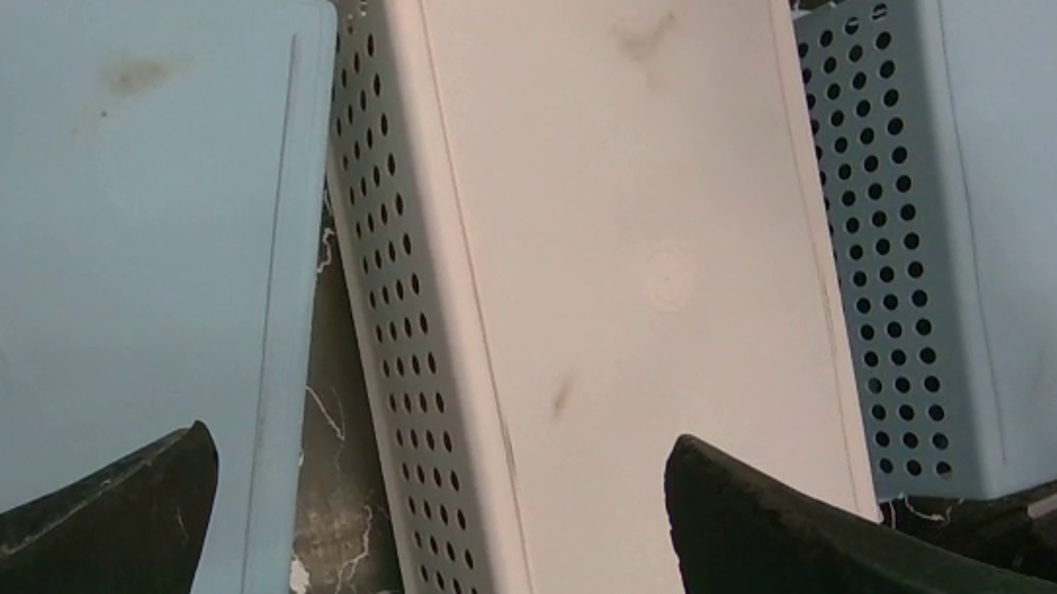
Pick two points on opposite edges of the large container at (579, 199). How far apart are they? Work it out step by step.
Real span ≈ 20.8 cm
Edges: (356, 329), (828, 247)
Span in the image = sqrt((828 - 356)^2 + (329 - 247)^2) = 479 px
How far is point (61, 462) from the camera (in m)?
0.21
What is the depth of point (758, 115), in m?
0.32
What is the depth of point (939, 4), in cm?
37.1
